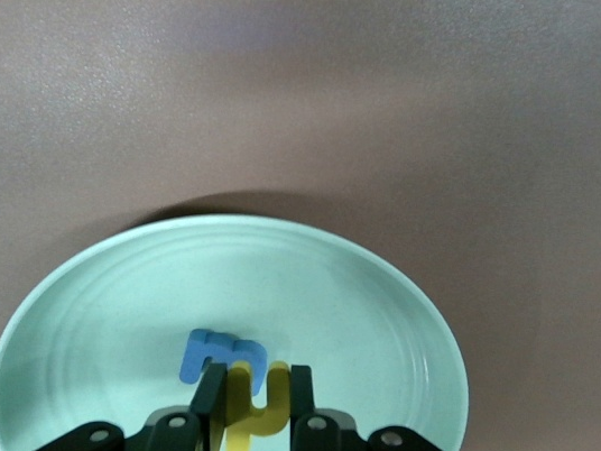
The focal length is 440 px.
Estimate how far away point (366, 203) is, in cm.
17.6
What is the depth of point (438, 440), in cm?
19.7
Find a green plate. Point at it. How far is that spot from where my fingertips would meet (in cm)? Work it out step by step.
Where the fingertips would meet: pixel (257, 402), depth ≈ 16.4 cm
Green plate: pixel (91, 350), depth ≈ 19.1 cm
Forward = object depth - fingertip depth = 19.1 - 16.4 = 2.7 cm
Right of the fingertips ≈ -7.5 cm
Down from the fingertips ≈ -1.2 cm
Total distance = √(forward² + right² + down²) = √(2.7² + (-7.5)² + (-1.2)²) = 8.1 cm
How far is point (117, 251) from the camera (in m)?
0.161
